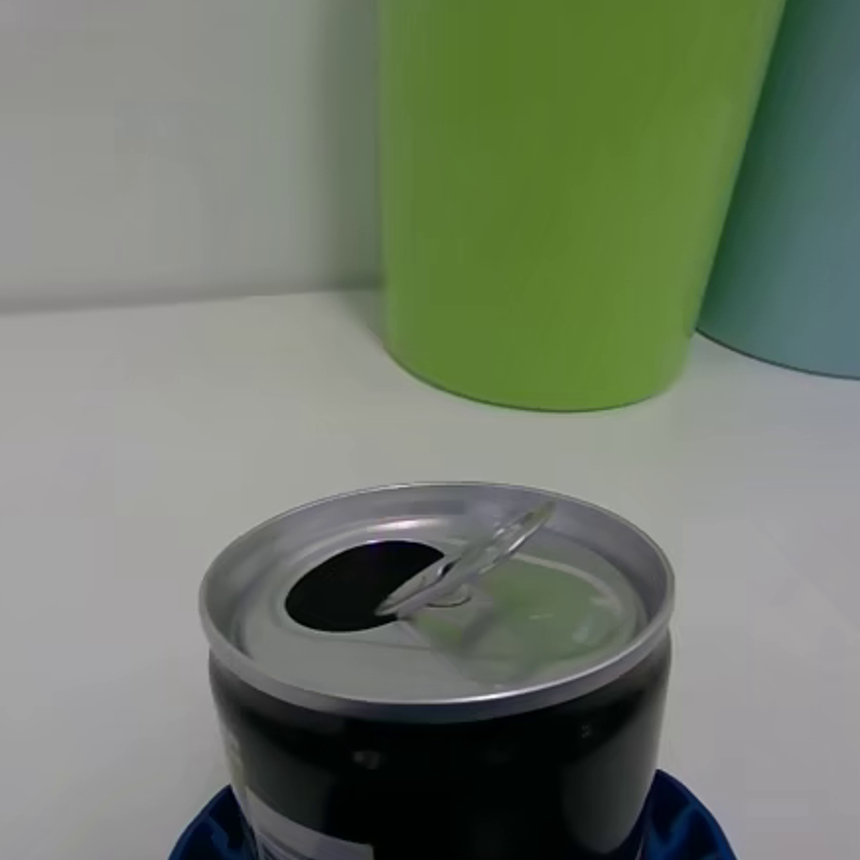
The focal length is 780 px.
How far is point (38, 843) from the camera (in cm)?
17.0
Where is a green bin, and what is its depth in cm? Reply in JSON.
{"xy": [571, 125], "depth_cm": 26.5}
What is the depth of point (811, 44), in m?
0.310
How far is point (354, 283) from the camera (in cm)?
42.5
